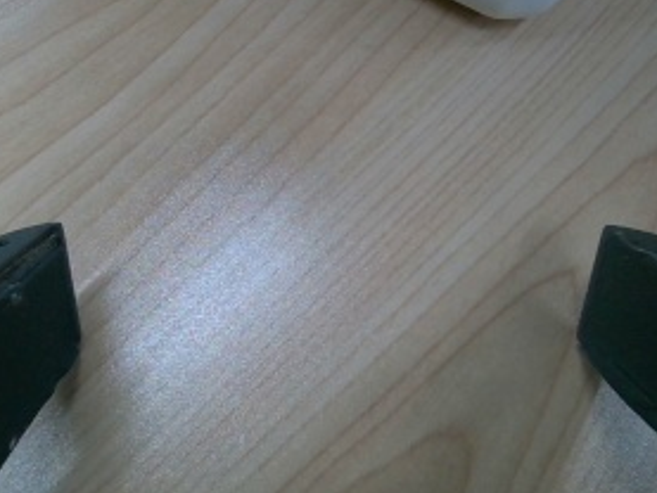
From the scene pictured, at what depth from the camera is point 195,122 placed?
0.376ft

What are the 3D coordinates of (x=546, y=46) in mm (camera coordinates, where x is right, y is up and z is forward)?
(54, 50, 131)

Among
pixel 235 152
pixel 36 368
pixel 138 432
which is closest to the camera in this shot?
pixel 36 368

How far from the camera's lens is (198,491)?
85 mm

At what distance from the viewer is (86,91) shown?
116mm

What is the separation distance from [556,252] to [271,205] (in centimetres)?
5.9

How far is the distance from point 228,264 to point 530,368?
0.199 ft

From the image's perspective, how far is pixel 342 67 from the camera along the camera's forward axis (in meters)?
0.124

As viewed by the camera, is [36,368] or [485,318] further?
[485,318]

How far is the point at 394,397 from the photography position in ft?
0.309

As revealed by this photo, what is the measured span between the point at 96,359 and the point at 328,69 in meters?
0.082

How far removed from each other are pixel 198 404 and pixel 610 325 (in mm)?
67

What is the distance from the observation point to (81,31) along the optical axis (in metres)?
0.123

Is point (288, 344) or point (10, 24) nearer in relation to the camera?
point (288, 344)

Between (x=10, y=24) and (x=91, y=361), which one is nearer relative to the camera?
(x=91, y=361)

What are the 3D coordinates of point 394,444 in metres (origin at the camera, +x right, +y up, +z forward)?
(0.011, -0.035, 0.091)

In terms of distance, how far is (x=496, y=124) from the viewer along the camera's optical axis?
0.120 m

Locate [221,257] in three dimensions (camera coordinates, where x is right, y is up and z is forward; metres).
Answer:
(-0.022, -0.002, 0.102)

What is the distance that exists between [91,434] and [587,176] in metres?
0.113

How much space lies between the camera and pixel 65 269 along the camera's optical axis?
0.245 feet

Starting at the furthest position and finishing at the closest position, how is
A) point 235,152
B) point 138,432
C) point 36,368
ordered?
point 235,152
point 138,432
point 36,368

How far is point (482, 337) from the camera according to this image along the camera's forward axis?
3.93 inches

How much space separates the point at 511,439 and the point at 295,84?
0.287 ft
